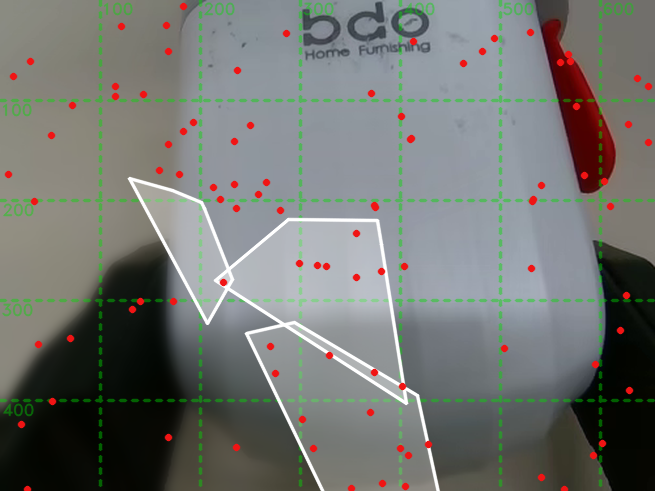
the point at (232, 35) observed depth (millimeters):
77
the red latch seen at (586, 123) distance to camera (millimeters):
80
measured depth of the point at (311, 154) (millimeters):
70
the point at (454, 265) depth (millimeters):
64
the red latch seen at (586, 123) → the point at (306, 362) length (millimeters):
58
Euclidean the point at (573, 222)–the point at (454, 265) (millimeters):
18
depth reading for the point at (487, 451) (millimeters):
67
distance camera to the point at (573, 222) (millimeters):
68
